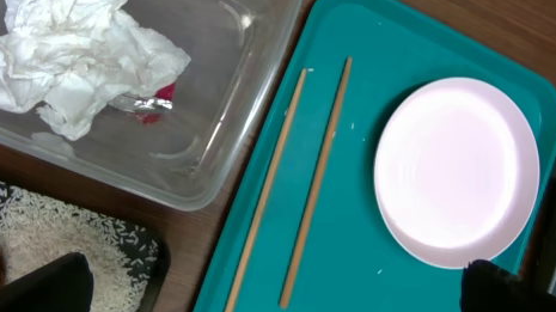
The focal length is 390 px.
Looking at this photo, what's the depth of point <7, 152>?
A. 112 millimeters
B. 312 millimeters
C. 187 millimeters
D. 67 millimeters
B. 312 millimeters
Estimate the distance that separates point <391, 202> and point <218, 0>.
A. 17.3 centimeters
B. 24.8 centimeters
B. 24.8 centimeters
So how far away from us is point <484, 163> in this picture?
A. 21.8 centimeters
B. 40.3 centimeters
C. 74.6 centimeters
B. 40.3 centimeters
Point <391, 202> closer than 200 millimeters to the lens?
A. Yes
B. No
B. No
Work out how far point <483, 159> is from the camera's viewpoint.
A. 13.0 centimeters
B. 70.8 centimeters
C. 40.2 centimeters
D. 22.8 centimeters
C. 40.2 centimeters
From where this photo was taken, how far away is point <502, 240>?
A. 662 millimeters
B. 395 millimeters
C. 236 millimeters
B. 395 millimeters
